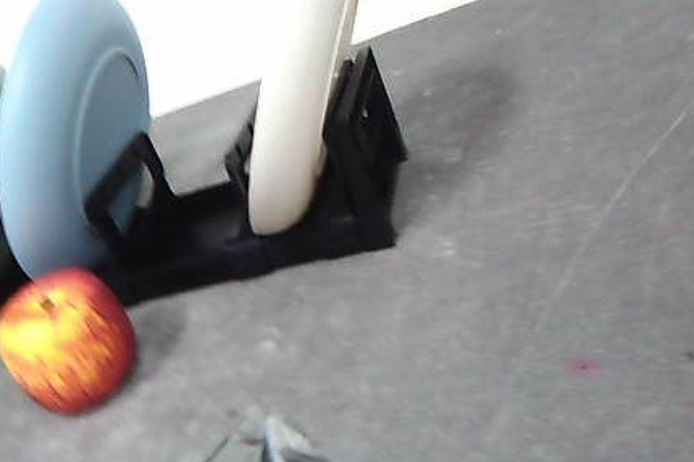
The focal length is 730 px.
**Question:** Along the direction of approach, how far does the blue plate located at <76, 89> lie ahead of the tips in centimetres?
**Answer:** 29.7 cm

**Question:** Estimate the distance from the camera to the apple. Use centimetres.
**Answer:** 37.4 cm

**Question:** How far to the left or right of where the gripper is pointing is the blue plate located at <76, 89> in centimetres?
**Answer:** 10.3 cm left

**Question:** Looking at the wrist camera feed, what's the up/down separation between the blue plate located at <76, 89> and the gripper's pointing line in centimetres?
**Answer:** 3.2 cm up

